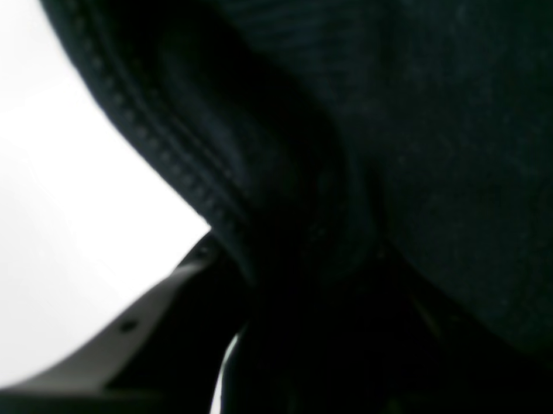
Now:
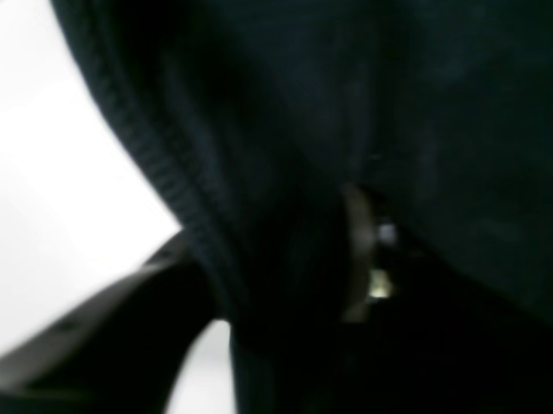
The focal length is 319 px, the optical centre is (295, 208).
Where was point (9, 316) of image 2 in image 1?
out of view
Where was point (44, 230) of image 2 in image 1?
[1, 225]
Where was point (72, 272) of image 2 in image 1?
[33, 269]
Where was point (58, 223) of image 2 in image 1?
[16, 217]
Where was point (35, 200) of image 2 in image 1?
out of view
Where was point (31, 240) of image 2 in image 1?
out of view
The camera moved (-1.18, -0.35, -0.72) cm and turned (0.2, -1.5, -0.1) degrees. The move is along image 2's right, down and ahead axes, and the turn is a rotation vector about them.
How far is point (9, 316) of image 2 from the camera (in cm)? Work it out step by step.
In image 1: out of view, so can't triangulate
Estimated depth ≈ 22.6 cm
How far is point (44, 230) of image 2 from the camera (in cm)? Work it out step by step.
In image 1: (1, 225)
Lens distortion: small
Corrected for the turn = (1, 225) rotated by (-0.2, 1.5, 0.1) degrees = (16, 225)
Shift in x = 16 - 44 = -28 px
Pixels from centre = 16 - 295 = -279 px
Depth = (focal length * move right - pixels from centre * move ahead) / shift = (319 * (-1.18) - (-279) * (-0.72)) / (-28) = (-376.42 - 200.88) / (-28) = -577.3 / (-28) = 20.6 cm
